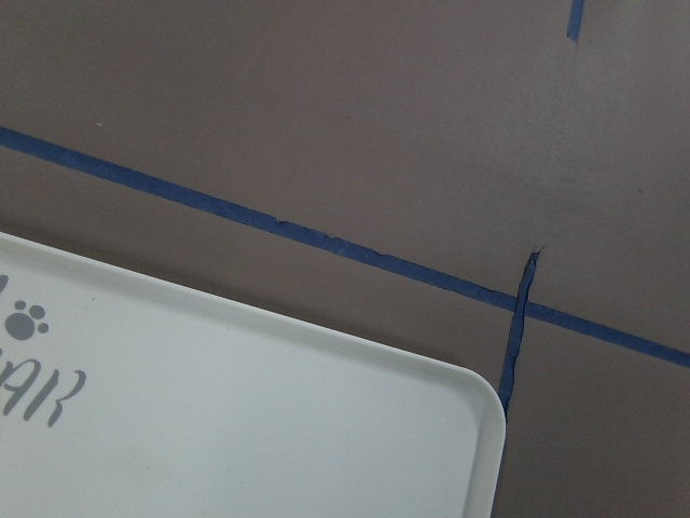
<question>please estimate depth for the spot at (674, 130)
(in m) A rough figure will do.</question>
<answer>Looks like 0.38 m.</answer>
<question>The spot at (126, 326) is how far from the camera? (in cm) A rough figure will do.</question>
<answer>The spot at (126, 326) sits about 26 cm away.</answer>
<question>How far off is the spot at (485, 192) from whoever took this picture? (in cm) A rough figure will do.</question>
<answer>The camera is 33 cm from the spot at (485, 192).</answer>
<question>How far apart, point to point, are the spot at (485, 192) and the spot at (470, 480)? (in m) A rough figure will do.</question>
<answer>Straight line: 0.18 m.</answer>
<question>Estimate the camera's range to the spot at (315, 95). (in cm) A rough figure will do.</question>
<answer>Approximately 31 cm.</answer>
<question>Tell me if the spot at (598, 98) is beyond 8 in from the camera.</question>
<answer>yes</answer>
